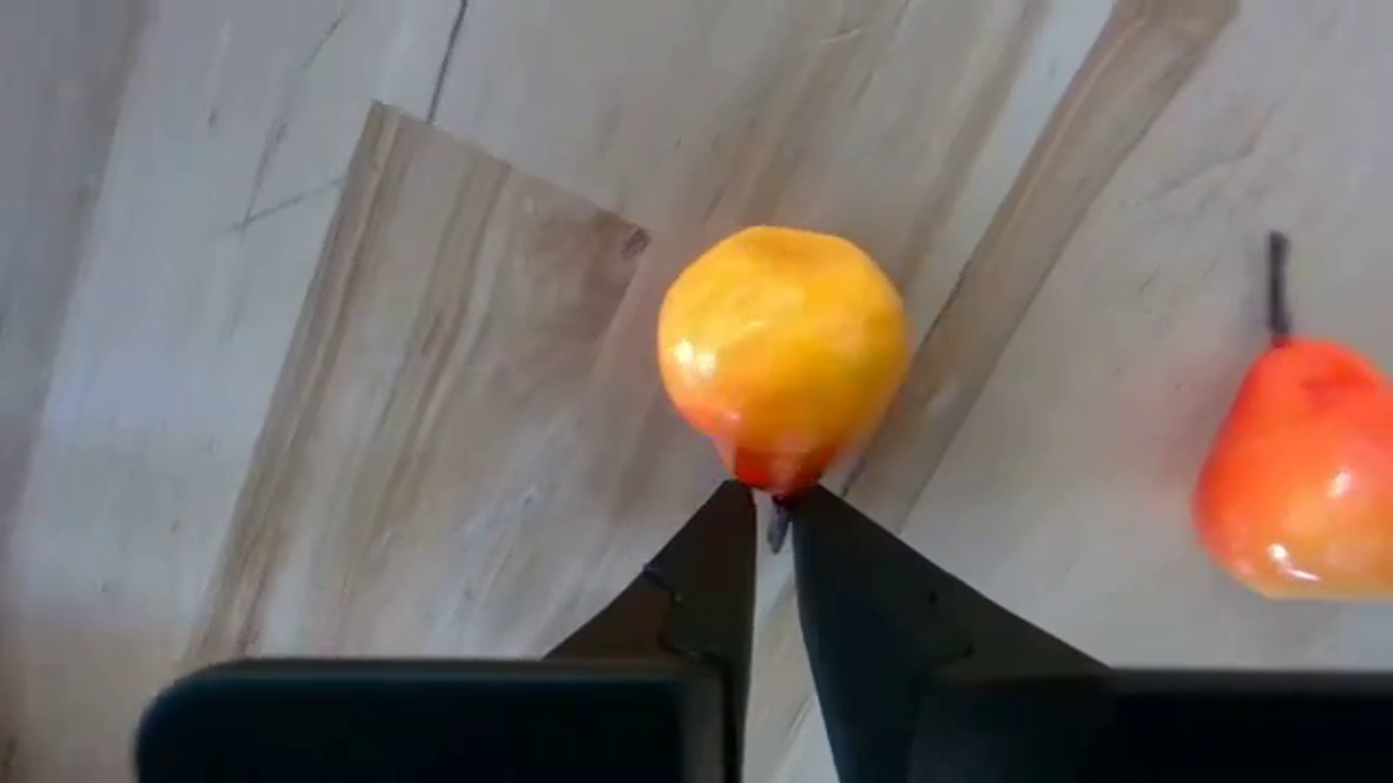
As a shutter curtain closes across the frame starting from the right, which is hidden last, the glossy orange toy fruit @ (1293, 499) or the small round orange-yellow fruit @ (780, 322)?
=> the small round orange-yellow fruit
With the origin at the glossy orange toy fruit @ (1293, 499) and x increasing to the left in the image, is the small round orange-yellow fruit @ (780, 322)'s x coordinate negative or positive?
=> positive
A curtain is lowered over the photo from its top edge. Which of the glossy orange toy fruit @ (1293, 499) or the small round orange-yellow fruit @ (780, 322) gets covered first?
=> the small round orange-yellow fruit
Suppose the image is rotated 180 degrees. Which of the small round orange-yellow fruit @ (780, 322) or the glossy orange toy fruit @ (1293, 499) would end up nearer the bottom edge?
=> the small round orange-yellow fruit
